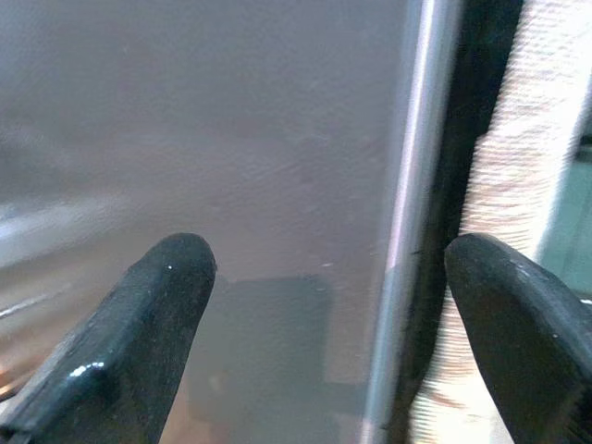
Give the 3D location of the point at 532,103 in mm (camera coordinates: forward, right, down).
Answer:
(110, 70, -35)

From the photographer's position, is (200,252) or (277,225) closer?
(200,252)

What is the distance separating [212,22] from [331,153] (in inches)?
2.67

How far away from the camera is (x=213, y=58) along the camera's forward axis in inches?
5.82

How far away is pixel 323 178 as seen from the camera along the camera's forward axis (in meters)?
0.142

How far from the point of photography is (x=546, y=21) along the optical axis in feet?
0.335

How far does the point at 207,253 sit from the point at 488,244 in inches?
2.70

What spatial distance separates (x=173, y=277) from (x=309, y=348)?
12.0 centimetres

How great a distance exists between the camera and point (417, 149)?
12.2cm

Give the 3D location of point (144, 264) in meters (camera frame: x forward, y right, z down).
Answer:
(0.080, -0.032, 0.009)

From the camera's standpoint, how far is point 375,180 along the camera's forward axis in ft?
0.438

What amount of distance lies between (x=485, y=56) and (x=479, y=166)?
1.27 inches

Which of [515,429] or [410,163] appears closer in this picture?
[515,429]

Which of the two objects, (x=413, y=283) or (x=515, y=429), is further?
(x=413, y=283)

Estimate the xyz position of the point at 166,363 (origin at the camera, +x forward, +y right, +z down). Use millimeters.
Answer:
(71, -25, 27)

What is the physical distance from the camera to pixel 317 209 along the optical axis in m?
0.149

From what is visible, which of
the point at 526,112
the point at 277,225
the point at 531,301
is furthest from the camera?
the point at 277,225

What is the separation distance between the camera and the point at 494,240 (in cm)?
9.1

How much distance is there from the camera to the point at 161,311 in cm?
6.9

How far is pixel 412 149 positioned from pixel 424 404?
108 mm

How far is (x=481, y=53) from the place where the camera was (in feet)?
0.354

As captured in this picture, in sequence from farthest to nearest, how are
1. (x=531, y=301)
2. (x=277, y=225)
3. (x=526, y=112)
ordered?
(x=277, y=225)
(x=526, y=112)
(x=531, y=301)

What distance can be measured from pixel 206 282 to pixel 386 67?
0.277 feet
